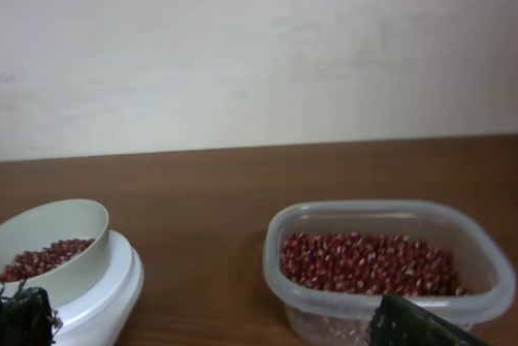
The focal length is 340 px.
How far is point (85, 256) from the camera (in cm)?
27.2
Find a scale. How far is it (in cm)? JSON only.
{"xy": [94, 314], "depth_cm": 28.3}
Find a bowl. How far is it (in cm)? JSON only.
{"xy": [73, 218], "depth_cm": 35.3}
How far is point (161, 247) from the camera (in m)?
0.402
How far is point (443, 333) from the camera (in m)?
0.070
